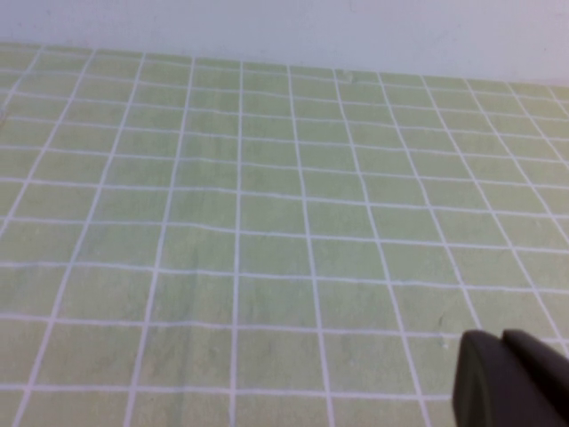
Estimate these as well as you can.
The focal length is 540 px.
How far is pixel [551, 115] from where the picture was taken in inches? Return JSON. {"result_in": 21.8}
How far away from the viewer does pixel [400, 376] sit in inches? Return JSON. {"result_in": 11.3}
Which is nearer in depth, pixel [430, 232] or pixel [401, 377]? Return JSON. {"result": "pixel [401, 377]"}
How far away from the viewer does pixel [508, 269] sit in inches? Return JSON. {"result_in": 14.4}
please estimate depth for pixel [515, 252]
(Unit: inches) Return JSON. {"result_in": 14.9}
